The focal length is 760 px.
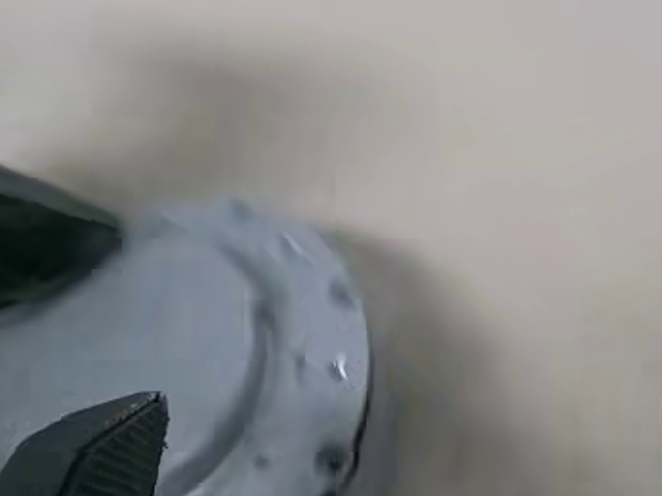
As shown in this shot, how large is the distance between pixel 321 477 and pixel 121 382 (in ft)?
0.134

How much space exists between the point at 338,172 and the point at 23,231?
8.0 cm

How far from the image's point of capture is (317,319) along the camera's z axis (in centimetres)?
13.4

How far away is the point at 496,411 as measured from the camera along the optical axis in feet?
0.480

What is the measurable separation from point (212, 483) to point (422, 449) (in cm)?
4.6

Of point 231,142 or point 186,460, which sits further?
point 231,142

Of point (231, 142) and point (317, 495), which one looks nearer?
point (317, 495)

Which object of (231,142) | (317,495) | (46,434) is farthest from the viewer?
(231,142)

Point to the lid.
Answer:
(174, 426)

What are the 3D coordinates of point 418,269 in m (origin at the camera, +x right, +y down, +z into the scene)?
(0.020, 0.005, 0.169)

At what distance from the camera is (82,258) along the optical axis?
146mm

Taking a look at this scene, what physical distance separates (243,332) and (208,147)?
3.44 inches

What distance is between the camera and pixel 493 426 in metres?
0.145

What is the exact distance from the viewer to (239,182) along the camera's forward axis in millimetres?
196

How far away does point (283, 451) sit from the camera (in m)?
0.120

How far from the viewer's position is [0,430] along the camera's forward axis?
132 millimetres

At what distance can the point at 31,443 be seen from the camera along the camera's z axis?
3.05 inches

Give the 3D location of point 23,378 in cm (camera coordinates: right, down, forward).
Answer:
(-5.7, 2.4, 13.6)
